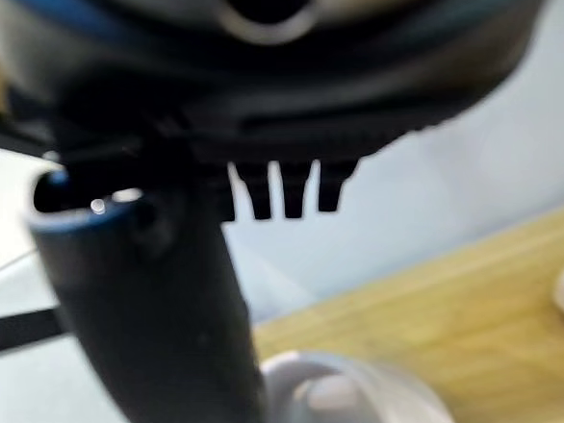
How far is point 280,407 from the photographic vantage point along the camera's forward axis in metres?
0.162

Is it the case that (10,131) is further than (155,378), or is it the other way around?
(10,131)

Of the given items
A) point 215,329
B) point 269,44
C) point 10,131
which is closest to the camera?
point 269,44

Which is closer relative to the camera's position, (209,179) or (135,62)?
(135,62)

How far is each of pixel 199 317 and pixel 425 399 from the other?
140 millimetres

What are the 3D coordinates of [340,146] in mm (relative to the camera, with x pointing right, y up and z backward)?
(13, 15, -65)

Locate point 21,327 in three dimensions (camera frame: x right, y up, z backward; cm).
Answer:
(-17.1, -7.6, -19.3)

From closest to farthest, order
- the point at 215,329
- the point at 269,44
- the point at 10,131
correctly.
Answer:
the point at 269,44 → the point at 215,329 → the point at 10,131

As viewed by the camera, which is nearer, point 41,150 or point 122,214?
point 122,214

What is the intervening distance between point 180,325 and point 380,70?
2.40 inches

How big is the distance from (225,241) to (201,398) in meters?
0.040

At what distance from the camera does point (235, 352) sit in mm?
70

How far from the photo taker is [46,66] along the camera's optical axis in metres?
0.046

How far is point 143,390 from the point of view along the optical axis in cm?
6.7

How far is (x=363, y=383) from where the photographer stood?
0.122m

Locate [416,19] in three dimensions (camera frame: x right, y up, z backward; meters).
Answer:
(0.019, 0.028, -0.042)

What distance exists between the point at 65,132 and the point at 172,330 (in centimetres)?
4.3

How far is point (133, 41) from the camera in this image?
0.138 ft

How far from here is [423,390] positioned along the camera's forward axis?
5.85 inches

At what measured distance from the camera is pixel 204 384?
69 millimetres

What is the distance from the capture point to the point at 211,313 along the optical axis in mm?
64

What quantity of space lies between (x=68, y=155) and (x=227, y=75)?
36mm
